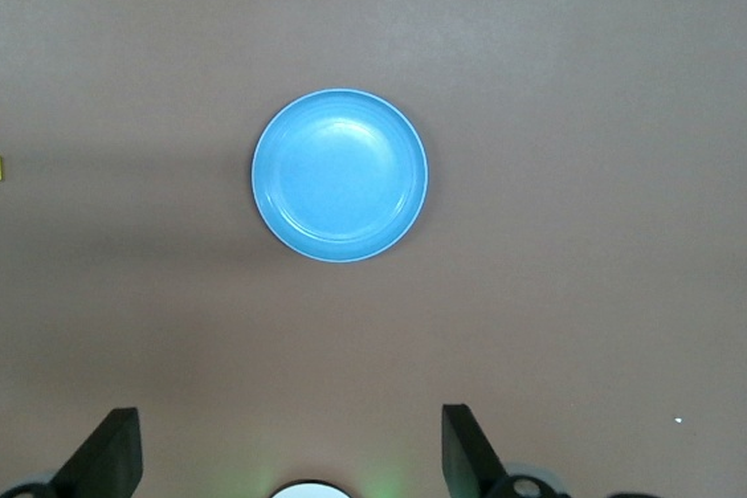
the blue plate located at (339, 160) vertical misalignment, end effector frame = up 8.4 centimetres
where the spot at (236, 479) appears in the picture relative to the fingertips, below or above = below
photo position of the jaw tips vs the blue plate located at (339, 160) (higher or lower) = lower
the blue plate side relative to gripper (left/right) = right
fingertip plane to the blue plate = 43.7 centimetres
